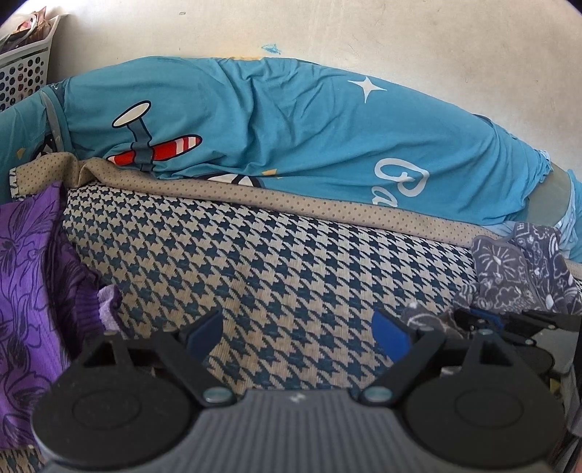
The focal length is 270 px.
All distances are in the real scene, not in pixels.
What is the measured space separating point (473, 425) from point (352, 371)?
177 mm

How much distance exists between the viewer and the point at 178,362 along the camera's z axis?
0.072m

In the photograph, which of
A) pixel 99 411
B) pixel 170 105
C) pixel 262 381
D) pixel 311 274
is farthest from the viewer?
pixel 170 105

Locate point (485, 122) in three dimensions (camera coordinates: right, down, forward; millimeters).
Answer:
(288, -197, 306)

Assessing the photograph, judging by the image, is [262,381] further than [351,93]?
No

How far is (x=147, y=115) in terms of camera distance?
311 mm

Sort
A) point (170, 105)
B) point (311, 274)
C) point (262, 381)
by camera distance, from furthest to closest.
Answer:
point (170, 105) → point (311, 274) → point (262, 381)

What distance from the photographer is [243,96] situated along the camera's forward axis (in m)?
0.294

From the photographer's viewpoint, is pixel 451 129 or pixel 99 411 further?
pixel 451 129

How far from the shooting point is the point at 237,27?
0.302 m

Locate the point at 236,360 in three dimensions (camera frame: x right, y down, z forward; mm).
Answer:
(-48, 86, 196)

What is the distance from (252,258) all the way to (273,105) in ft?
0.616

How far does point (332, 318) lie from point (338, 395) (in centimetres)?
18.3

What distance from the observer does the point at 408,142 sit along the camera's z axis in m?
0.313

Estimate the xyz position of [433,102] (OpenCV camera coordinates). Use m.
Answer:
(0.188, -0.206, 0.299)

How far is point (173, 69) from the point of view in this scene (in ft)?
0.935

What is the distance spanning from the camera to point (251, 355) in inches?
8.06

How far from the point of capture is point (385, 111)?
0.300m

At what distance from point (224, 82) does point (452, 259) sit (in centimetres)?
37.2

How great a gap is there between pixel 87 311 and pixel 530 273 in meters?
0.472

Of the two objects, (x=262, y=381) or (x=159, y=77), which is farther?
(x=159, y=77)

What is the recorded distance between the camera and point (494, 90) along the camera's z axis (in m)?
0.307

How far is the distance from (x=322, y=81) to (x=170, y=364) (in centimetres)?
33.8
